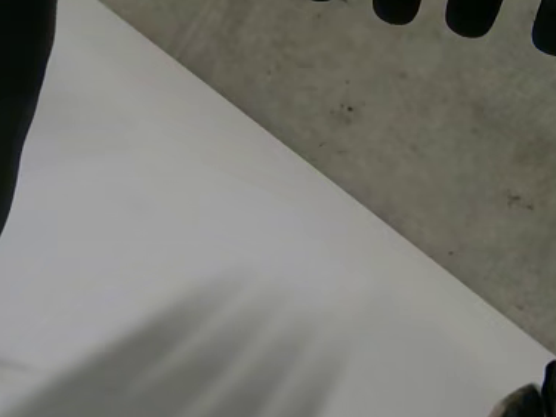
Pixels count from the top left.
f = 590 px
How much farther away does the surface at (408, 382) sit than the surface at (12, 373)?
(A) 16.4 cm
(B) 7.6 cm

A

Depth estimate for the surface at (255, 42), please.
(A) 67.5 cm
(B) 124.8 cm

A

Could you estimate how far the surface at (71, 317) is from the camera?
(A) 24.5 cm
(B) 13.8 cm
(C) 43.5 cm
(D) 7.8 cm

A

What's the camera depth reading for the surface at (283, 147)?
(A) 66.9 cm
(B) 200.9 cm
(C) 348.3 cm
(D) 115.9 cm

A

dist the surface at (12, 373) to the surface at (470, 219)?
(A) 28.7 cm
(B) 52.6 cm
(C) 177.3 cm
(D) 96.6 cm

B

